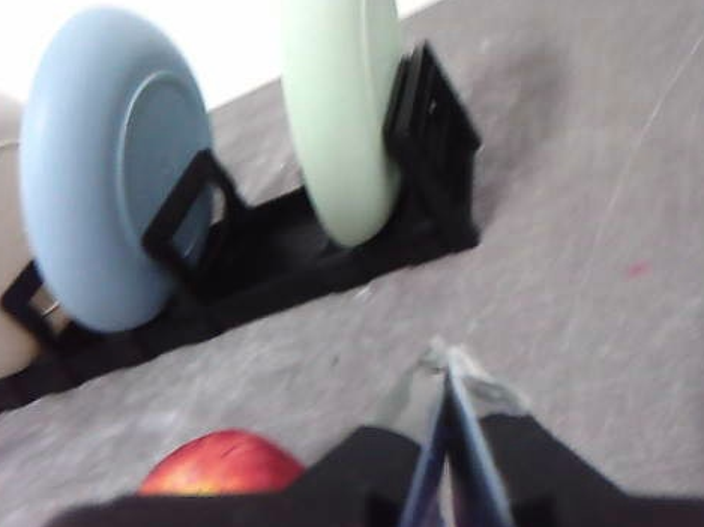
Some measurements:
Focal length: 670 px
1. With the blue plate @ 114,117 as the fixed target, is the apple @ 228,460 moved down or up in the image?
Options: up | down
up
2. In the frame, is the blue plate @ 114,117 left or right of the gripper jaws?
Options: right | left
left
3. Is the blue plate @ 114,117 to the left or right of the apple @ 228,460 in the image?
Options: right | left
left
4. Destination is the blue plate @ 114,117. Moving the apple @ 228,460 there: closer to the camera or farther from the camera?
Options: farther | closer
farther
